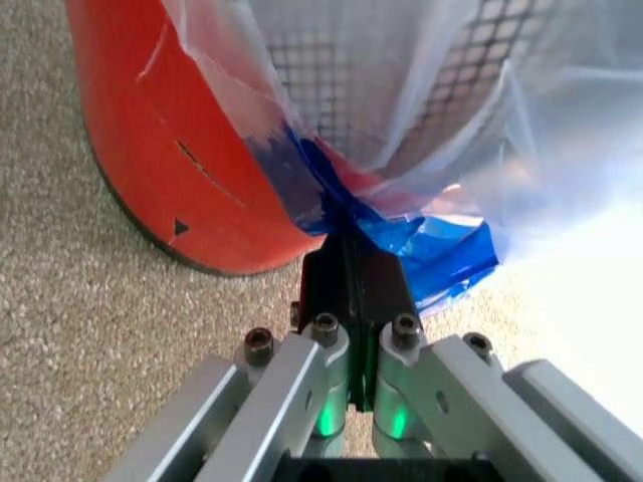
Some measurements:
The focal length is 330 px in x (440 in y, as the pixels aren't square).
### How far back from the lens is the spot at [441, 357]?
76 millimetres

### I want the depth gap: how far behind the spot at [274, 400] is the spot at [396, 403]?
26 millimetres

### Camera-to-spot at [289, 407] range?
69 millimetres

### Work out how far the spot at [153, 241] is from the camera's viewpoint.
201 millimetres

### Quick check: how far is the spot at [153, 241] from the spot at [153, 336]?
43 millimetres

